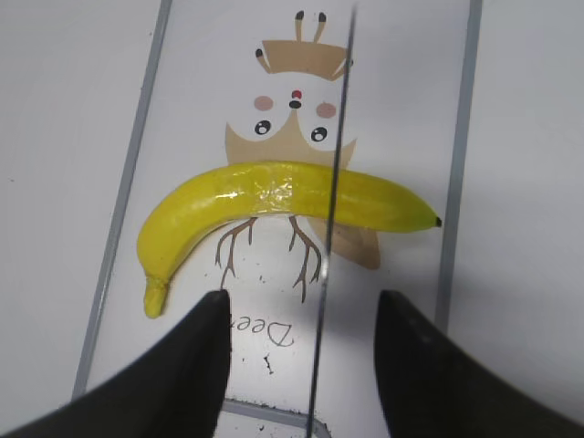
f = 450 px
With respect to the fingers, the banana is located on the left.
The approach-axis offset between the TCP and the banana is 14 cm.
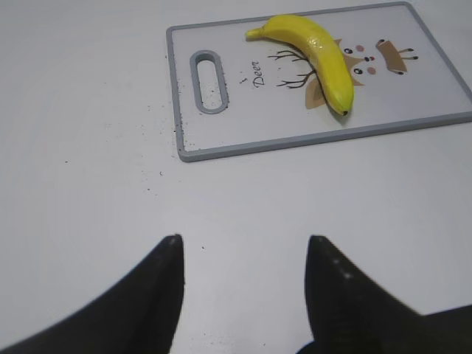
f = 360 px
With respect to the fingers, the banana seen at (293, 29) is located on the right.
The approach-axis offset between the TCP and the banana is 40 cm.
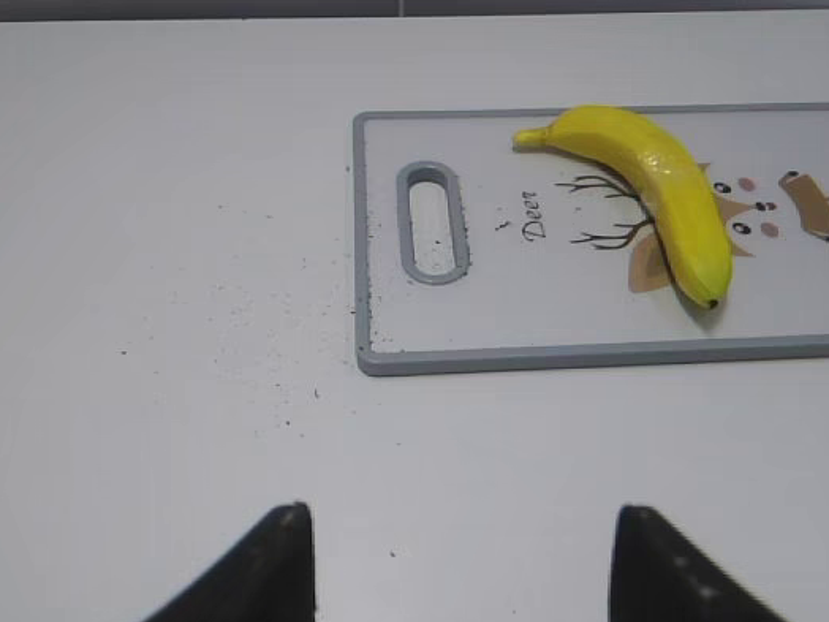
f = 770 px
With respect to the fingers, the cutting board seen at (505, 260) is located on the right.
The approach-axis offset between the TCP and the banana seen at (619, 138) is 41 cm.
